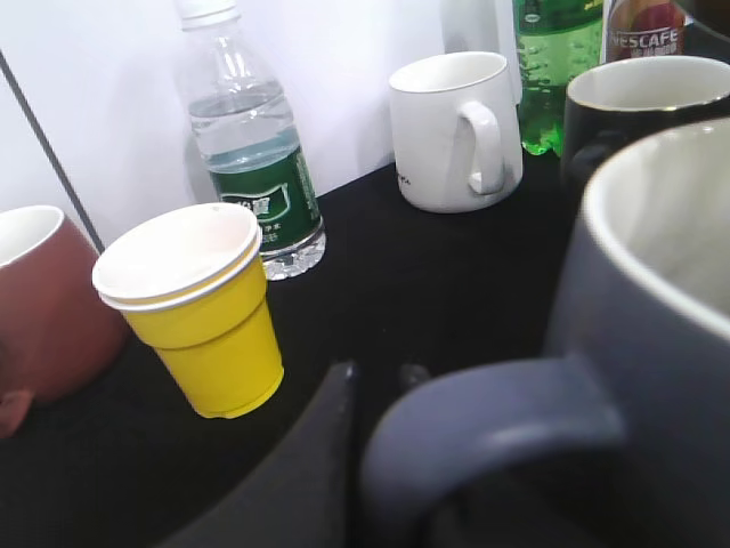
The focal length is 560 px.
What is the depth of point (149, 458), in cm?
25.0
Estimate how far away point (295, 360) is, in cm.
28.6
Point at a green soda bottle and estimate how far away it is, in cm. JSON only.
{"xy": [556, 58], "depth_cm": 40.2}
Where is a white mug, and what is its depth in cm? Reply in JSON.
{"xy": [453, 133], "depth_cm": 36.0}
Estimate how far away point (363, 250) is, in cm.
36.6
